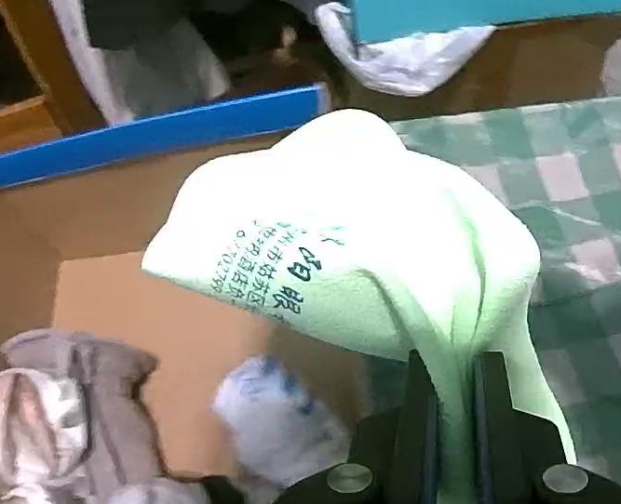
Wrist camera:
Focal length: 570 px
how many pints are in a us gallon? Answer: there are 8 pints in a us gallon.
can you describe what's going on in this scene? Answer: a black two-jaw gripper is pinching a pale green cloth with dark chinese-style printing, holding it up by an open box. the box has a blue rim and a few grey and white crumpled items inside, and it sits next to a green and white checkered covering. the background is cluttered, with a teal object and some white plastic near the top.
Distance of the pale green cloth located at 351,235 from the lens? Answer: About 12.6 centimetres.
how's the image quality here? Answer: a bit soft, with blown-out highlights
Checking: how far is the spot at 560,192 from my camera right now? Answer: It's 35.2 centimetres away.
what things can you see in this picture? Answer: there's a cloth with printed writing held in a black gripper, a cardboard box with a blue edge and some crumpled fabric items inside, a checkered tablecloth, and some clutter behind.
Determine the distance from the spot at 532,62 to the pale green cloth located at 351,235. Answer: About 57.0 centimetres, straight-line.
